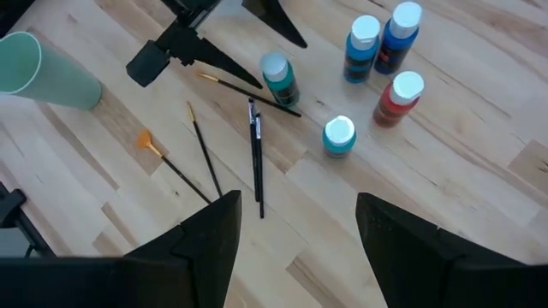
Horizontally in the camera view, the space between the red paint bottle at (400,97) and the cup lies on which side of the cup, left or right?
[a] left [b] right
[b]
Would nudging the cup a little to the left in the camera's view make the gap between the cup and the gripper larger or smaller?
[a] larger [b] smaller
[a]
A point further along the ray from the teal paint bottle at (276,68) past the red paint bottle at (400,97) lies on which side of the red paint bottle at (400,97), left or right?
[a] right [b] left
[a]
